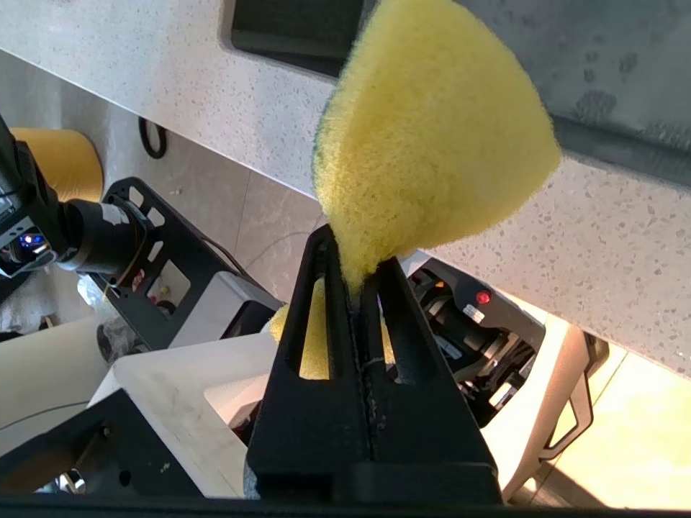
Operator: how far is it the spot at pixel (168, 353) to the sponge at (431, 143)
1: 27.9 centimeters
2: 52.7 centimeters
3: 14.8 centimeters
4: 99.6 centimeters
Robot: 1
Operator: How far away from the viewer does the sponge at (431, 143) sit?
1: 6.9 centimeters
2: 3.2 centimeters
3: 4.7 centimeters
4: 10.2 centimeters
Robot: 4
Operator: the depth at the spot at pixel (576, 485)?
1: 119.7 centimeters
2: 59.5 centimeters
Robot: 1
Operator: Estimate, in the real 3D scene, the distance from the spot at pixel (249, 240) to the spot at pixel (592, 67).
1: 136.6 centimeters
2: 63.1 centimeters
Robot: 1
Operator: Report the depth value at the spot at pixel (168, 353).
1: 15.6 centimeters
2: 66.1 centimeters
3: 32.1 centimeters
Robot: 3
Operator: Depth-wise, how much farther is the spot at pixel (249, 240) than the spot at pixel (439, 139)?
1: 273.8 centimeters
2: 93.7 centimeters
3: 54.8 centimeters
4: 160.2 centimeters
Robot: 4
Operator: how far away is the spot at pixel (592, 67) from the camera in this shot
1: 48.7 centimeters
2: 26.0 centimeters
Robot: 1
